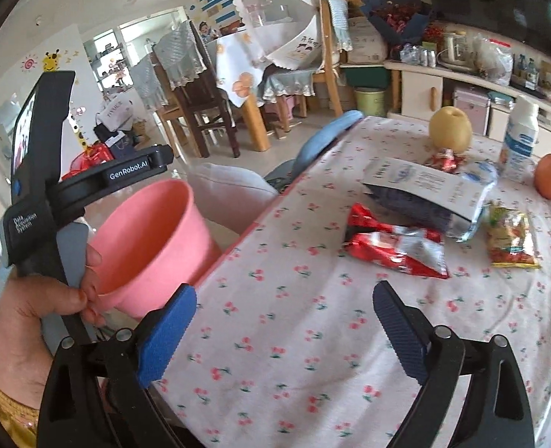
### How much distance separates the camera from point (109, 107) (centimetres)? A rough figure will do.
Around 211 centimeters

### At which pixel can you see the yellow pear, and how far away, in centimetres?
(451, 126), 25 centimeters

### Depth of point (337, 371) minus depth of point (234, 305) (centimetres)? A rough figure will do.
Around -7 centimeters

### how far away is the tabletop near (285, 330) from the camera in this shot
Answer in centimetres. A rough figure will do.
Around 18 centimeters

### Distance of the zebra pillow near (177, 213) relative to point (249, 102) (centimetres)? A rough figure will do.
There isn't a zebra pillow in this view.

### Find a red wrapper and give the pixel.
(394, 246)

